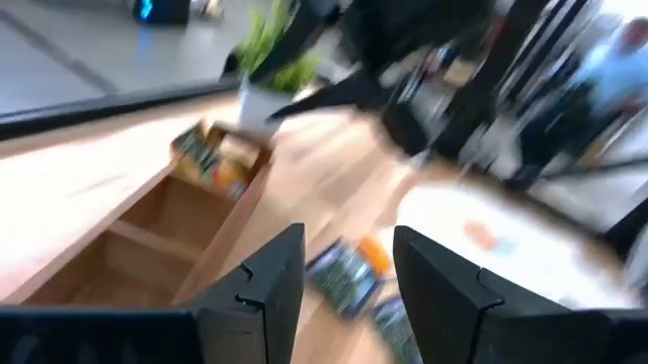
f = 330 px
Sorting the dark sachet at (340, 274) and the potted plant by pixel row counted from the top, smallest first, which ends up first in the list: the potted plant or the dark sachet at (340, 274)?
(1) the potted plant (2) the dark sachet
1
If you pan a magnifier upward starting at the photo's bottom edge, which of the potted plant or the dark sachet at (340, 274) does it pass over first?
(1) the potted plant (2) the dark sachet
2
